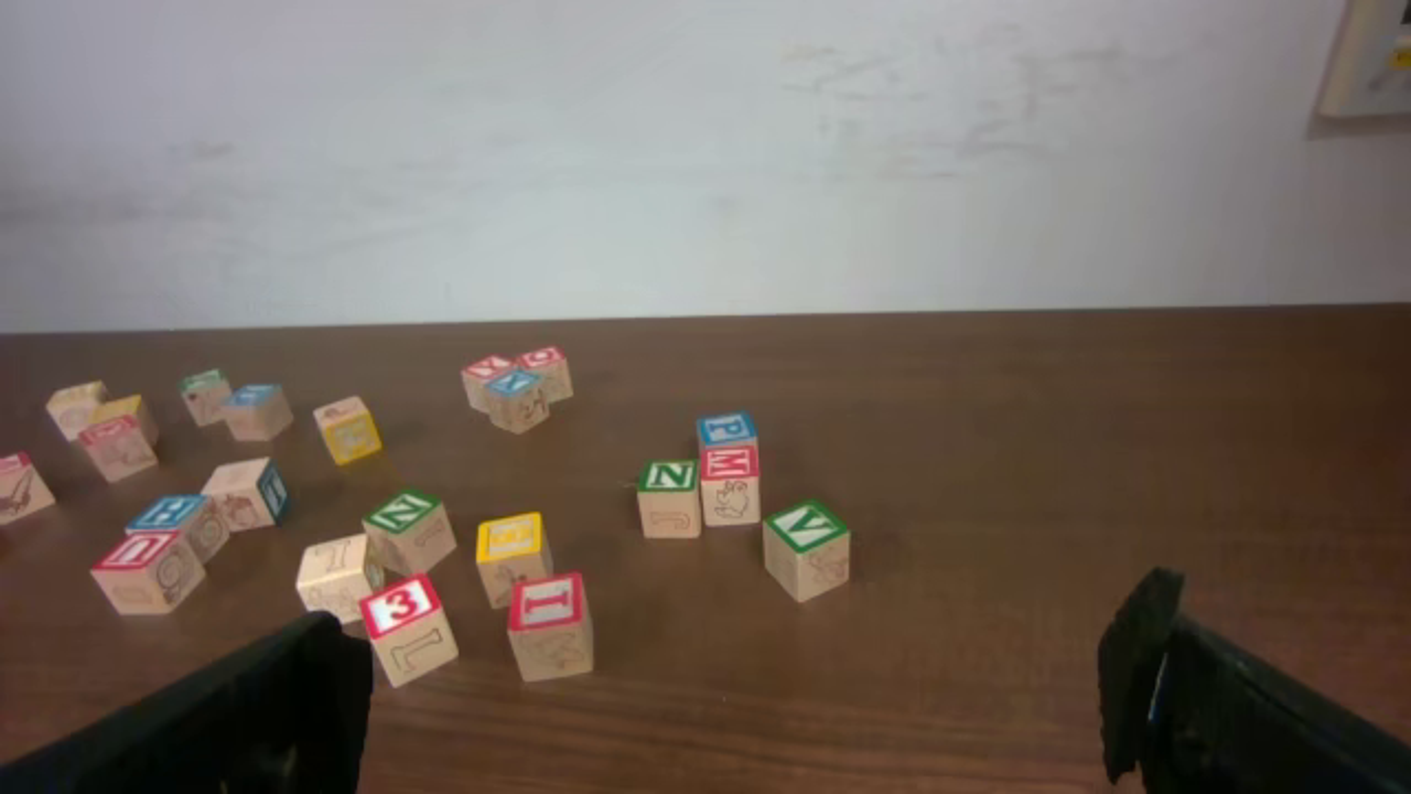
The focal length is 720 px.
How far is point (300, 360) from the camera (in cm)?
63.3
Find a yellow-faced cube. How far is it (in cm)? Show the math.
Location: (345, 417)
Edge pixels: (338, 403), (360, 458)
Size in the image = sqrt((360 - 338)^2 + (458 - 403)^2) = 59 px
Actual size ≈ 4.0 cm
Depth = focal length * actual size / size in the image = 720 * 4.0 / 59 = 48.8 cm
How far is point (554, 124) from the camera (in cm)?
57.5
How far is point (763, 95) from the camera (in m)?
0.54
